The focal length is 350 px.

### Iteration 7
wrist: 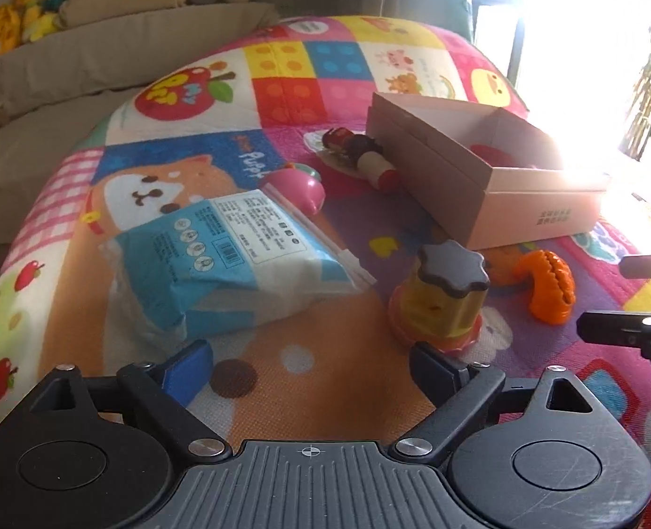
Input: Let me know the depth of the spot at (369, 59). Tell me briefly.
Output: Looks like 0.520 metres.
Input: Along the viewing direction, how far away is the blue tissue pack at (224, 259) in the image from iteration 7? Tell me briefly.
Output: Somewhere near 0.156 metres.

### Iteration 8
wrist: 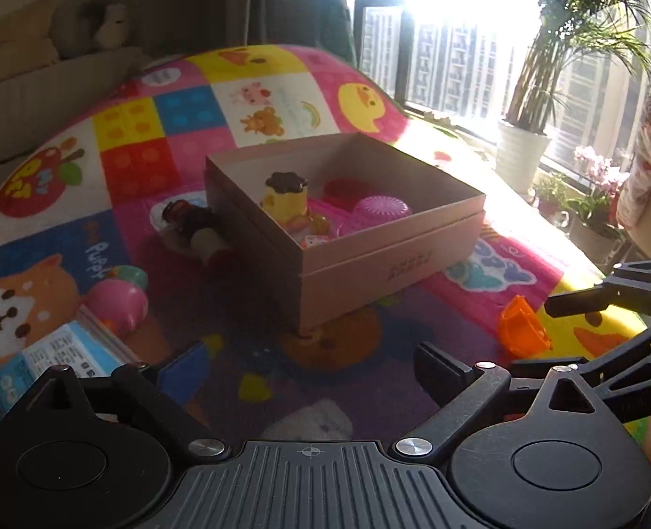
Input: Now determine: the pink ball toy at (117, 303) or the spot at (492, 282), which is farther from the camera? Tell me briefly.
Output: The spot at (492, 282) is the more distant one.

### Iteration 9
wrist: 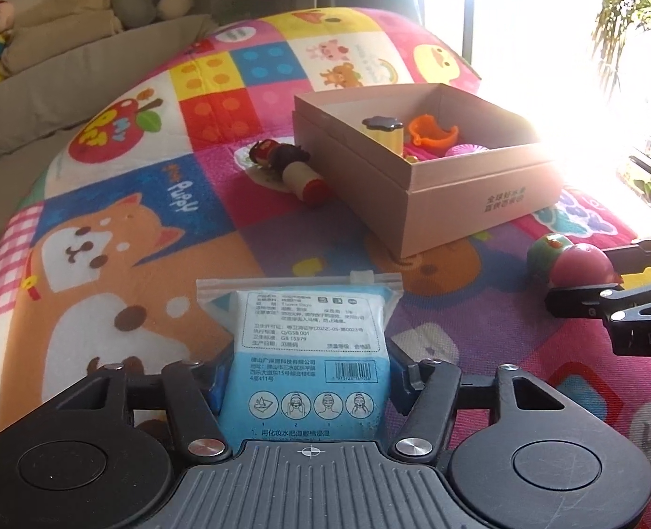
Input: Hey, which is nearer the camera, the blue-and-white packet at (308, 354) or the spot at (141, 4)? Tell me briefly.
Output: It looks like the blue-and-white packet at (308, 354) is nearer.
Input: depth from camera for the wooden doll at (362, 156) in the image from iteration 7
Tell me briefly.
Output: Roughly 0.317 metres.
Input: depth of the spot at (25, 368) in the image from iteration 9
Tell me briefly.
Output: Maybe 0.156 metres.
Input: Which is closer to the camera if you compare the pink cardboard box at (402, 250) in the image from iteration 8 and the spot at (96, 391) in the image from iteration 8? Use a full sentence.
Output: The spot at (96, 391) in the image from iteration 8 is nearer the lens.
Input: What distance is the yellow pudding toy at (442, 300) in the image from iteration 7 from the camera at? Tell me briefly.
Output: I'd estimate 0.156 metres.
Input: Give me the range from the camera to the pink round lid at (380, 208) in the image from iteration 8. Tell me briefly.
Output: I'd say 0.302 metres.
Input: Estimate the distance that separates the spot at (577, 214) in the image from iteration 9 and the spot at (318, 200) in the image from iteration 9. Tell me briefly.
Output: About 0.255 metres.
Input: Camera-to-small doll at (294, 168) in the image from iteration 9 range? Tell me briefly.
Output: Close to 0.293 metres.
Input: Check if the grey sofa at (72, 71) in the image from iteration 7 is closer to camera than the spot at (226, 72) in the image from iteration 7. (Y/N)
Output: N
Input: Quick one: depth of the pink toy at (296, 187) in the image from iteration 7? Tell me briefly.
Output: Estimated at 0.239 metres.
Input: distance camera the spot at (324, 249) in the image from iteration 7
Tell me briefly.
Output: Close to 0.185 metres.
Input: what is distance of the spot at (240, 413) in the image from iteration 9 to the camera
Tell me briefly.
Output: The depth is 0.101 metres.
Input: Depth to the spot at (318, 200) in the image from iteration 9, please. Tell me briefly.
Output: It's 0.288 metres away.
